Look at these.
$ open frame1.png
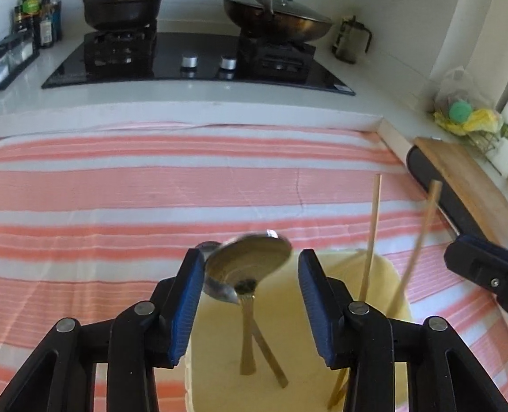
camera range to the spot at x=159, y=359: 6.6 cm
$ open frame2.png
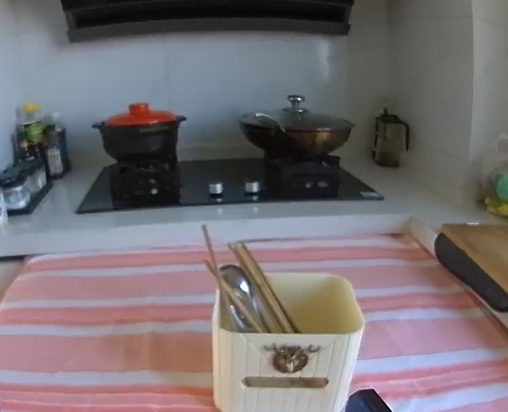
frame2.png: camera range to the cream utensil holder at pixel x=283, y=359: 40.5 cm
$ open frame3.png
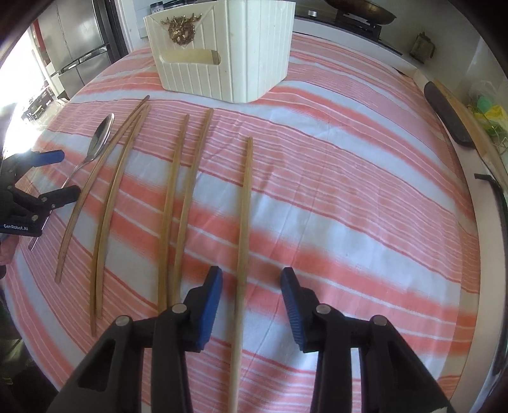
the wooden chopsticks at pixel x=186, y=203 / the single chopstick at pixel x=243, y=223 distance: 4.6 cm
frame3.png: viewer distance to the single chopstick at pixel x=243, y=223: 13.9 cm
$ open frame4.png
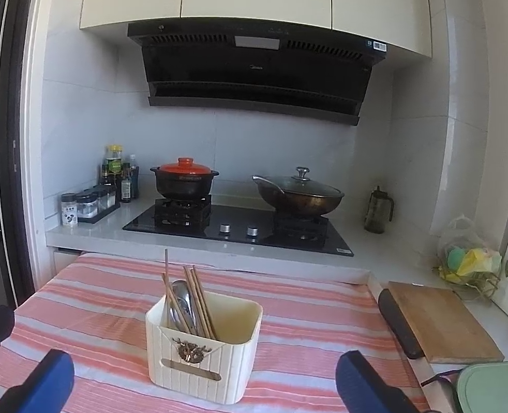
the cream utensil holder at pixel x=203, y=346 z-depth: 39.8 cm
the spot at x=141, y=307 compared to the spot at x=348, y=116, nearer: The spot at x=141, y=307
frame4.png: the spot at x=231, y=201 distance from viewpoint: 144.5 cm
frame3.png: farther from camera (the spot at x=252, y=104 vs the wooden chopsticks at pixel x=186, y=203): The spot at x=252, y=104
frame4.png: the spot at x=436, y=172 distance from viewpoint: 94.3 cm
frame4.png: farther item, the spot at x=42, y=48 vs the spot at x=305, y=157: The spot at x=305, y=157
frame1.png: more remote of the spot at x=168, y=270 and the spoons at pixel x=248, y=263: The spot at x=168, y=270
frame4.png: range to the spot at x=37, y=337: 47.0 cm
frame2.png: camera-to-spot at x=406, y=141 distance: 133.5 cm
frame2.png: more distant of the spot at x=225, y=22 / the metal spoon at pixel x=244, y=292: The spot at x=225, y=22
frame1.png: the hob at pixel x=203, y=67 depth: 55.3 cm
